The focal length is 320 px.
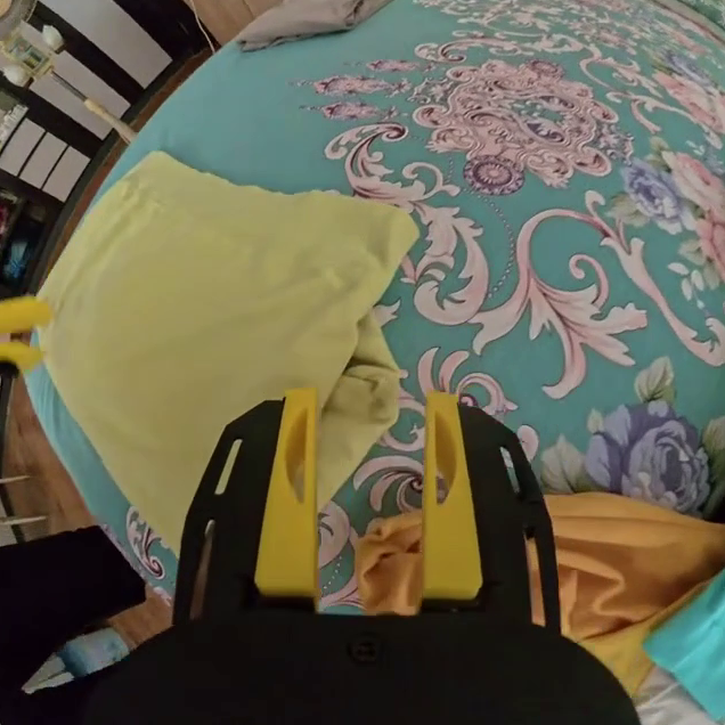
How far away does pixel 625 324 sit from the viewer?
7.16 inches

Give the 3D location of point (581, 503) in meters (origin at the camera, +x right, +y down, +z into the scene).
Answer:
(0.128, 0.078, 0.147)

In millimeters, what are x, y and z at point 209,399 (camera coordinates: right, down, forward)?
(-125, 28, 240)

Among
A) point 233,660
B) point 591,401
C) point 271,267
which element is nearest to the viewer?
point 233,660

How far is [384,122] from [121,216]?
34.0cm

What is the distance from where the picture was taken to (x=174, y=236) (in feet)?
0.948

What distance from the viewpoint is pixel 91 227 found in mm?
341

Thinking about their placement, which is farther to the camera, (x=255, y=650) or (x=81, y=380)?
(x=81, y=380)

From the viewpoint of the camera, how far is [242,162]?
30.9 cm

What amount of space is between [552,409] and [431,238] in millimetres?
149

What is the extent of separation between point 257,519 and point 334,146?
328 mm

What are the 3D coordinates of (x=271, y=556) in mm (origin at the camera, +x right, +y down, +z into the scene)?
(-20, 42, 60)

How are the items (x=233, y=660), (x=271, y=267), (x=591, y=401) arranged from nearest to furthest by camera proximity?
1. (x=233, y=660)
2. (x=591, y=401)
3. (x=271, y=267)

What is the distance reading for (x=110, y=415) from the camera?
260mm

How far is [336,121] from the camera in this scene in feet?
0.943

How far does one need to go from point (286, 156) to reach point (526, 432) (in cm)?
33.4

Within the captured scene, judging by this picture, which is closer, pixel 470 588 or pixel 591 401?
pixel 470 588

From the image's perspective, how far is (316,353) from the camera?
218mm

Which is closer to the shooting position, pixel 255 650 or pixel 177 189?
pixel 255 650

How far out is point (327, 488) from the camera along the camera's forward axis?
203 mm

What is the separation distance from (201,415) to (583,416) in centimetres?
28.5

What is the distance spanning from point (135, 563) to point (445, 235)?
42.8 centimetres

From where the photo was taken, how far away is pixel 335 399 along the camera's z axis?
208mm
